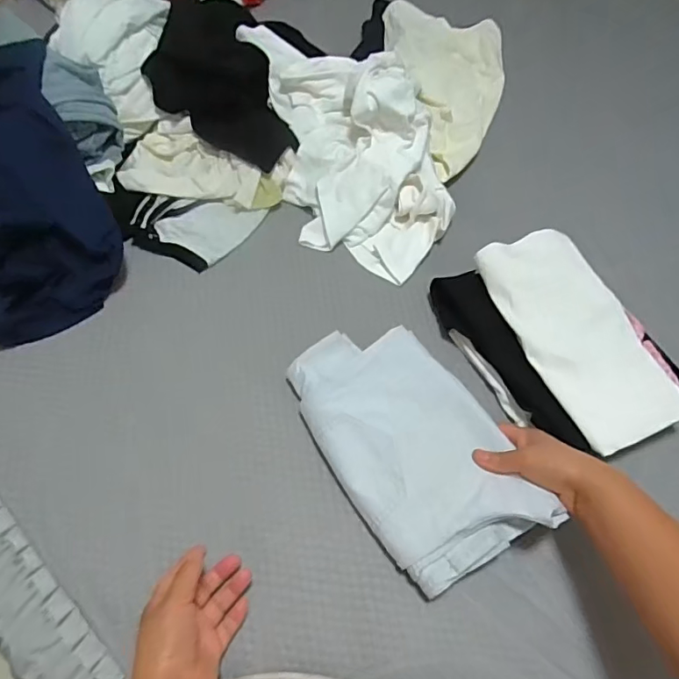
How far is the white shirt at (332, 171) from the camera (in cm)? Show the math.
Edges: (241, 26), (400, 284)
Physical size ~ 43.2 cm
Apparent size = sqrt((400 - 241)**2 + (284 - 26)**2) = 303 px
Focal length ~ 520 px
Distance = focal length * physical size / apparent size = 520 * 43.2 / 303 = 74.1 cm
